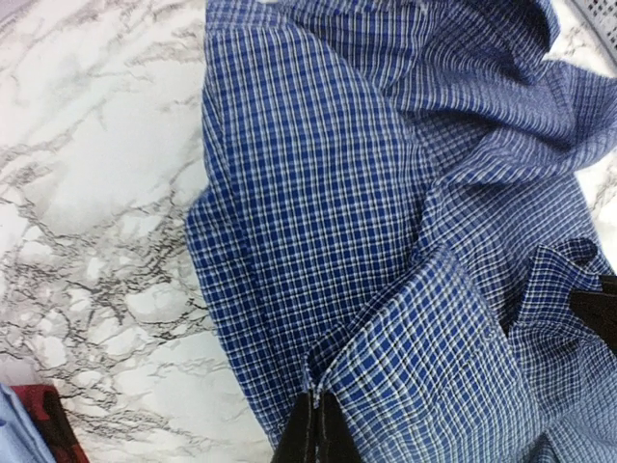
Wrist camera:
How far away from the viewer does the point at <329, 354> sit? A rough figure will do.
11 cm.
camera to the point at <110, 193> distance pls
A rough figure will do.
18 cm.
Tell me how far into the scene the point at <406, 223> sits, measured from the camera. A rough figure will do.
18 cm.
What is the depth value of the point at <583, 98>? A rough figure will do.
19 cm.
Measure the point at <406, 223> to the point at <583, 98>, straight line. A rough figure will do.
20 cm.
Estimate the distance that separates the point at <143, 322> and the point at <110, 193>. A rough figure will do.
8 cm.
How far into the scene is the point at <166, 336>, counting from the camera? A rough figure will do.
17 cm.
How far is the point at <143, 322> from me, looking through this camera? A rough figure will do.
17 cm.
